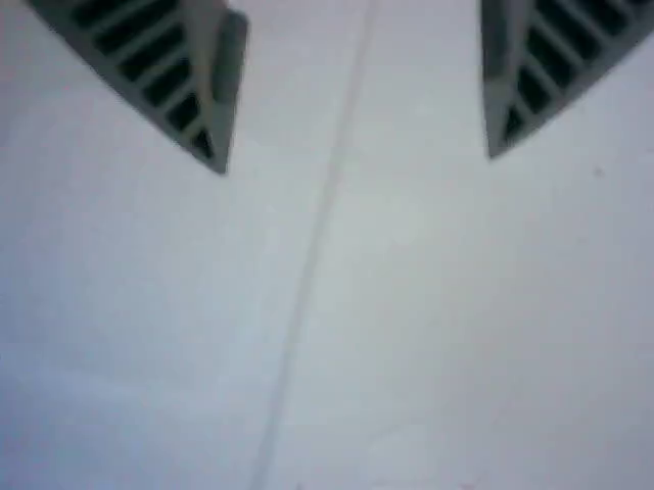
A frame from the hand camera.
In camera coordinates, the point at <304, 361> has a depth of 198 mm.
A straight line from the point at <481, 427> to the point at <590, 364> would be 53 mm long.
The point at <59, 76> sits 185 mm from the camera.
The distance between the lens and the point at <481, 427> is 200 mm.
